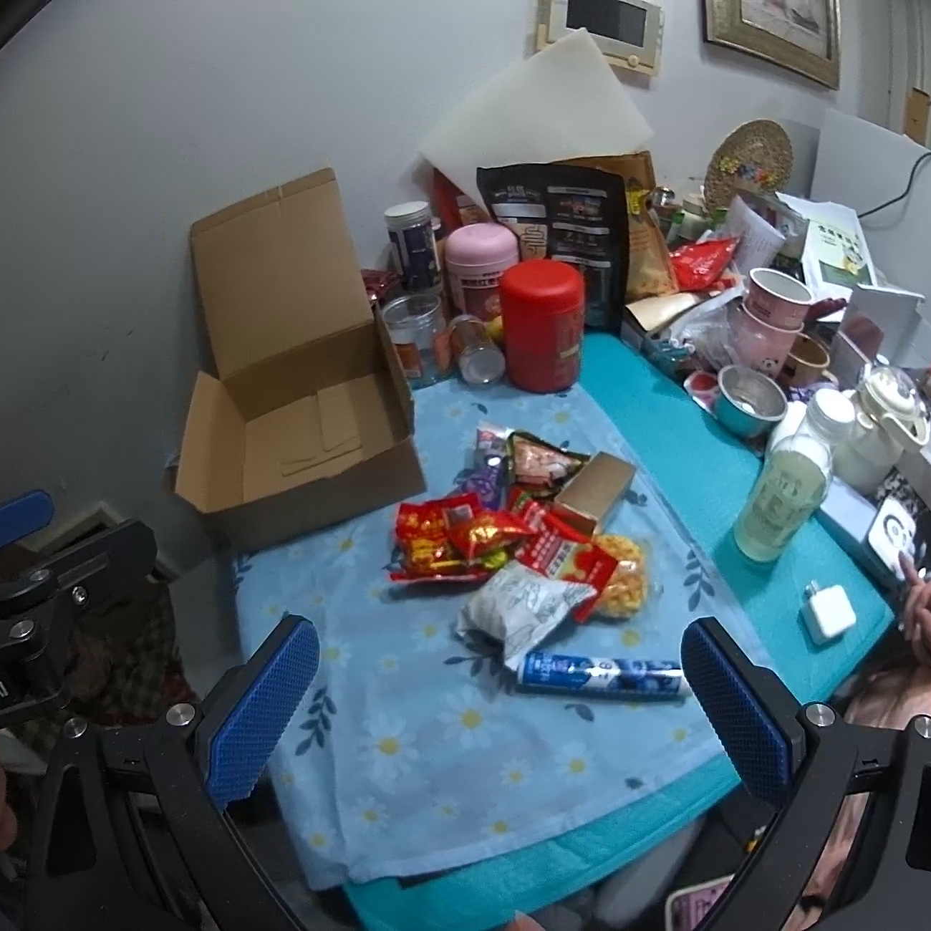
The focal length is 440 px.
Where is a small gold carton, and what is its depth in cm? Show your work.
Position in the image: (593, 491)
Opposite edges: (574, 475), (615, 504)
Apparent size = √((615 - 574)² + (504 - 475)²) = 50 px
Physical size ≈ 4.8 cm
Depth = focal length · physical size / apparent size = 440 · 4.8 / 50 = 42.2 cm
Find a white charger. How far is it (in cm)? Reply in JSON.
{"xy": [829, 609], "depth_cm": 32.1}
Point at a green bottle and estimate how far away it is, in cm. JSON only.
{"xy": [783, 495], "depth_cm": 31.7}
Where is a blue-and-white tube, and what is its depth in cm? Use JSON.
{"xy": [604, 677], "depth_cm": 31.4}
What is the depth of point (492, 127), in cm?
48.8
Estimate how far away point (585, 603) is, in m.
0.340
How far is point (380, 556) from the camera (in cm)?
43.0
